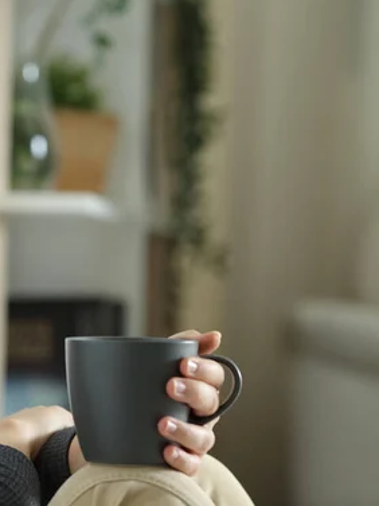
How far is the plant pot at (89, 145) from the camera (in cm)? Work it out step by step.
Edges: (85, 110), (85, 191)
Actual size ≈ 13.9 cm
Apparent size = 191 - 110 = 81 px
Focal length ≈ 1760 px
Distance from the camera = focal length * actual size / apparent size = 1760 * 13.9 / 81 = 302.0 cm
